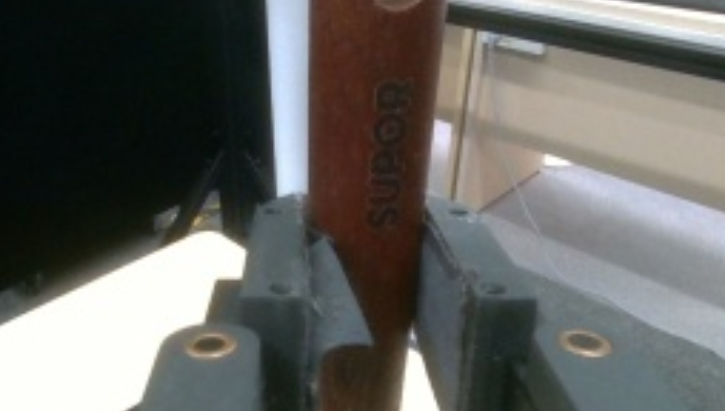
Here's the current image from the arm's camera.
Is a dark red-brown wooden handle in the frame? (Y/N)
Y
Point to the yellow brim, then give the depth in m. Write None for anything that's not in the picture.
None
